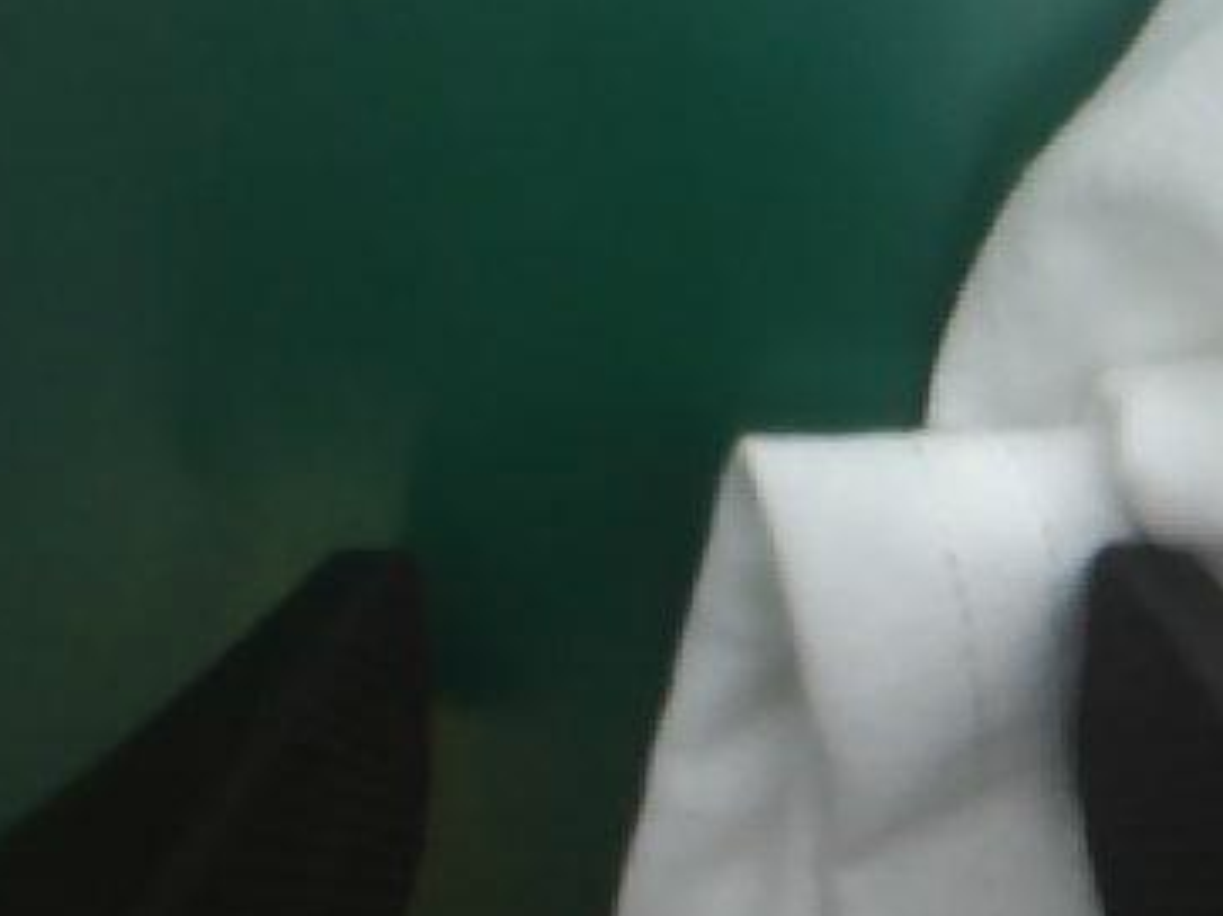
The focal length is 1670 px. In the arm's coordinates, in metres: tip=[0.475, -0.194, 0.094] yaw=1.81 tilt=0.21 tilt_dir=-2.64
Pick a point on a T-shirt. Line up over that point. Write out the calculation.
T-shirt: at (873, 654)
Spot straight below the gripper: (775, 666)
Error right in the picture ≈ 0.007 m
Error up in the picture ≈ 0.002 m
Picture right, in the arm's axes = (cos(yaw), sin(yaw)) = (cos(1.81), sin(1.81)) = (-0.237, 0.972)
Picture up, in the arm's axes = (-sin(yaw), cos(yaw)) = (-0.972, -0.237)
Move = error right × picture right + error up × picture up = 0.007 × (-0.237, 0.972) + 0.002 × (-0.972, -0.237) = (-0.004, 0.006) m
Goal = tip + move = (0.475, -0.194) + (-0.004, 0.006) = (0.471, -0.188) m
Distance to move = √((-0.004)² + 0.006²) = 0.007 m
Lined up to begin with (within 0.02 m)? 0.007 < 0.02, so yes
